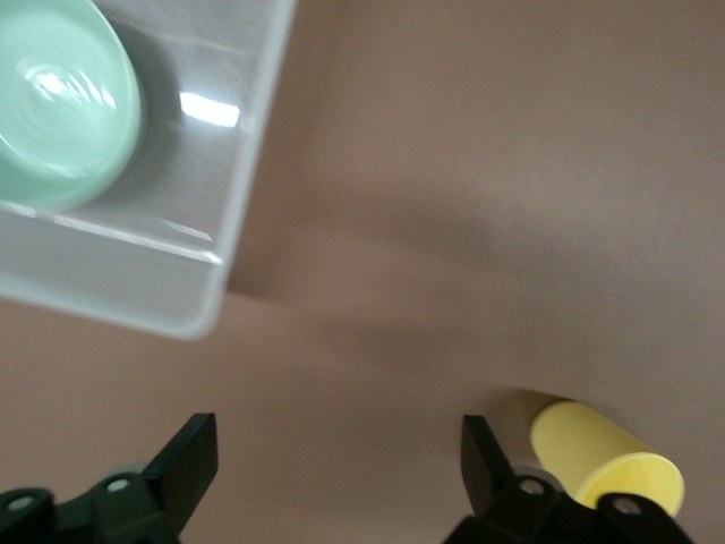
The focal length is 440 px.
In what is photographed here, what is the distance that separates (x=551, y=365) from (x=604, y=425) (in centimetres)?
5.6

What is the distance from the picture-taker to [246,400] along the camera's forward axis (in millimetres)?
327

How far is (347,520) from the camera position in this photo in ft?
1.207

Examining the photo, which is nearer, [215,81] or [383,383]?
[215,81]

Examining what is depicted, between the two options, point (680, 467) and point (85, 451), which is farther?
point (680, 467)

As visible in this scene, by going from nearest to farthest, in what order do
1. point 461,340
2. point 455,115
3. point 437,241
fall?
point 455,115 → point 437,241 → point 461,340

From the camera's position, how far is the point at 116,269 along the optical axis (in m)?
0.251

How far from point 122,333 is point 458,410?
25.7 cm

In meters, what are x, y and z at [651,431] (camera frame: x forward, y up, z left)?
(0.381, -0.135, -0.251)

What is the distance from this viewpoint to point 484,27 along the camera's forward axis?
0.278m

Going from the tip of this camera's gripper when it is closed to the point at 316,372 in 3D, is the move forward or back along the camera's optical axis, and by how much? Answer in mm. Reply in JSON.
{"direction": "forward", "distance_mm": 164}

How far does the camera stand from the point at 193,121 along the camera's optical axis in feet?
0.894

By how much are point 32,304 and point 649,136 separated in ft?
1.449

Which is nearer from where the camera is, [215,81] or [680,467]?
[215,81]

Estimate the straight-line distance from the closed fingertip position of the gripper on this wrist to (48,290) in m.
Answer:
0.154

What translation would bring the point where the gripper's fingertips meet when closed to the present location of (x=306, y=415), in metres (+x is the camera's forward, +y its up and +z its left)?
(0.172, -0.044, 0.035)

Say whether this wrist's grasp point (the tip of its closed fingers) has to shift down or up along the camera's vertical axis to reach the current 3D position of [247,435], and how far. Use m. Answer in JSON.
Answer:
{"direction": "down", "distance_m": 0.060}

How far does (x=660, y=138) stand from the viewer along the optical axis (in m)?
0.312

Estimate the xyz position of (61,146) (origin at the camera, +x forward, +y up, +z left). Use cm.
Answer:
(26.8, 8.0, 18.7)

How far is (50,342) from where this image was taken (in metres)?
0.298

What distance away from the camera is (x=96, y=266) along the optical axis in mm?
245

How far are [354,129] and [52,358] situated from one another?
0.851 feet

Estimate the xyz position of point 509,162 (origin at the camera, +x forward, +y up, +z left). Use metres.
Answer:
(0.303, 0.079, -0.099)

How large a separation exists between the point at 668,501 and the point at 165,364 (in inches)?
14.41

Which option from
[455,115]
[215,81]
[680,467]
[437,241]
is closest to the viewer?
[215,81]

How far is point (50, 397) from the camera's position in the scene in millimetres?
309

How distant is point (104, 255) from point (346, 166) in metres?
0.159
